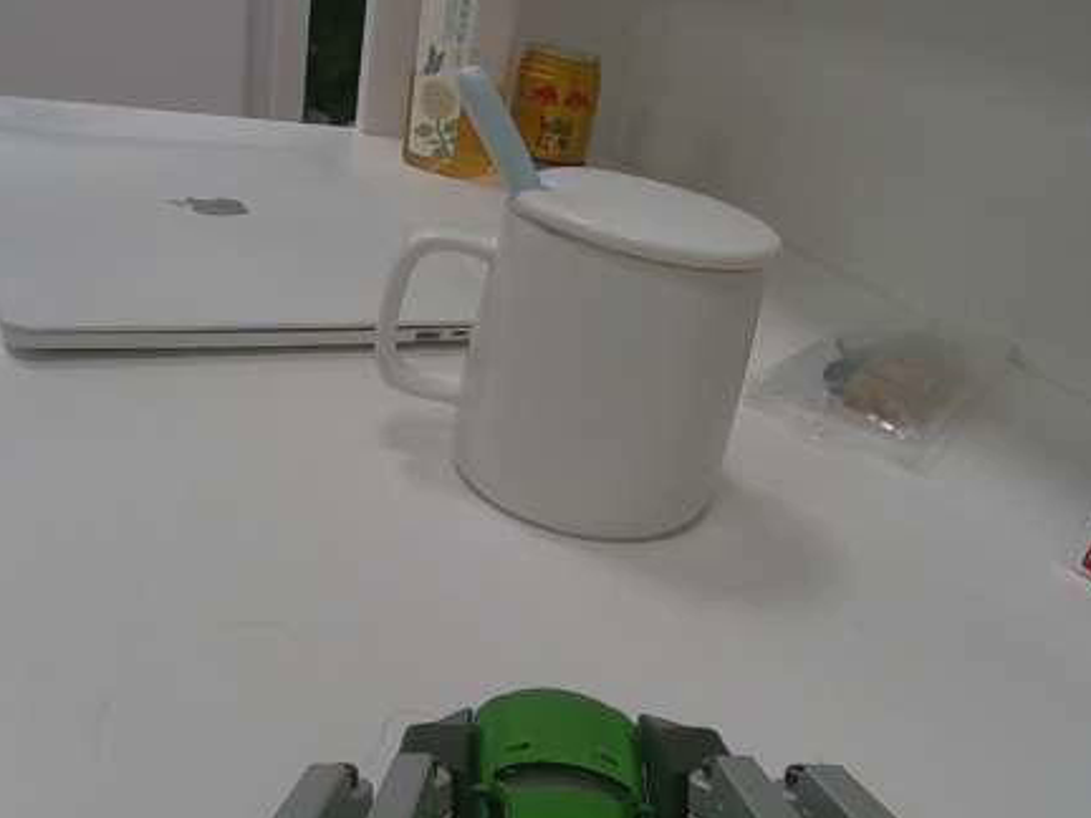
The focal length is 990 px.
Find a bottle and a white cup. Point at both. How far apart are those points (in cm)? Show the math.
Bottle: pixel (465, 1), depth ≈ 65.8 cm
White cup: pixel (597, 400), depth ≈ 29.3 cm
Gap in the image plane ≈ 32.0 cm
Depth gap = 65.8 - 29.3 = 36.5 cm
Distance = √(gap in the image plane² + depth gap²) = √(32.0² + 36.5²) = 48.5 cm
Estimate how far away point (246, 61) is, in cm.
201.6
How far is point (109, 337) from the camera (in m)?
0.363
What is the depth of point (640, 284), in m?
0.276
